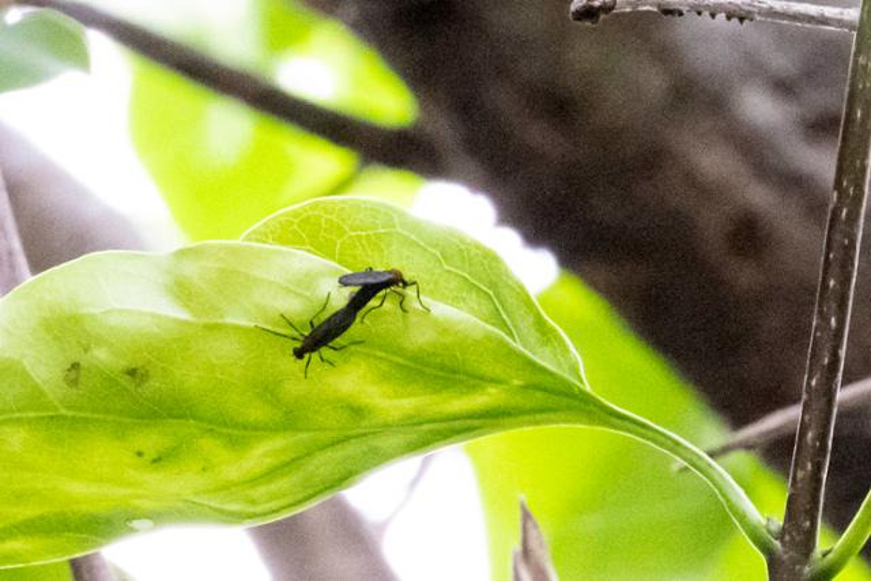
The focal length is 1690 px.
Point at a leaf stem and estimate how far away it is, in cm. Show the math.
Pixel: (702, 470)
Opposite edges: (603, 400), (779, 546)
Span in the image = sqrt((779 - 603)**2 + (546 - 400)**2) = 229 px
True span ~ 2.5 cm
Depth = focal length * true span / span in the image = 1690 * 2.5 / 229 = 18.4 cm
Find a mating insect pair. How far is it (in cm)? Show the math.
Pixel: (347, 312)
Opposite edges: (293, 351), (402, 274)
Span in the image = sqrt((402 - 293)**2 + (351 - 274)**2) = 133 px
True span ~ 1.4 cm
Depth = focal length * true span / span in the image = 1690 * 1.4 / 133 = 17.8 cm
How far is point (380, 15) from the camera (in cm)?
26.6
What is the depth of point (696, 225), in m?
0.26
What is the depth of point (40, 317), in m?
0.17
